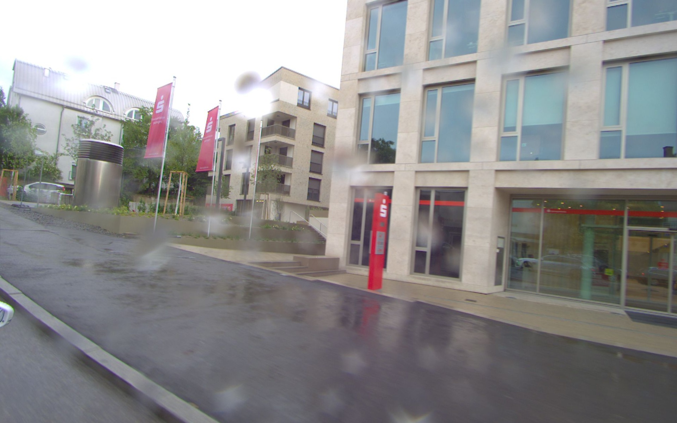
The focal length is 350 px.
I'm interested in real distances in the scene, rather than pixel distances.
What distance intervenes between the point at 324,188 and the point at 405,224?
85.6 ft

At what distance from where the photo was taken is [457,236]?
1240 cm

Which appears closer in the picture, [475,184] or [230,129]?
[475,184]

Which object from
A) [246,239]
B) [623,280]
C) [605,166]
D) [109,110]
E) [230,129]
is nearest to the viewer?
[605,166]

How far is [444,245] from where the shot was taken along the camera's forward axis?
1261cm

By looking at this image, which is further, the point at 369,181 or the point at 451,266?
the point at 369,181

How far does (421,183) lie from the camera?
12.9 metres

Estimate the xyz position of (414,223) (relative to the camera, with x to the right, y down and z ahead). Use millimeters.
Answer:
(2819, 100, 13151)

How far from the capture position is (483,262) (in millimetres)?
11613

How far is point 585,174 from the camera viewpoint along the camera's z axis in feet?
34.4

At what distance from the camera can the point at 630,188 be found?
9.96m

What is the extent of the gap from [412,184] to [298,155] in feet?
82.3

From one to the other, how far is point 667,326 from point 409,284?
6.96m

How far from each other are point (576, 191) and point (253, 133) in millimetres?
32874

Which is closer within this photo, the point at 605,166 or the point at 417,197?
the point at 605,166

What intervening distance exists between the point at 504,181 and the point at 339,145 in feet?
21.5

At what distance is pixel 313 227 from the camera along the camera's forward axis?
92.9 feet

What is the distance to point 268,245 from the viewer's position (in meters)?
18.1

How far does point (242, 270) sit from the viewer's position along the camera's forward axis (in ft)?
28.7

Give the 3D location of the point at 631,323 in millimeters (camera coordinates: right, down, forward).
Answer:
(7369, 2494, 8799)

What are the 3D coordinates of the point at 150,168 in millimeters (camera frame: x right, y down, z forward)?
(-23290, -6189, 42753)

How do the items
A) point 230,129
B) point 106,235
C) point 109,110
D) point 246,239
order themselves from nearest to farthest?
point 106,235, point 246,239, point 230,129, point 109,110

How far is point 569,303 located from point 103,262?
1300 cm
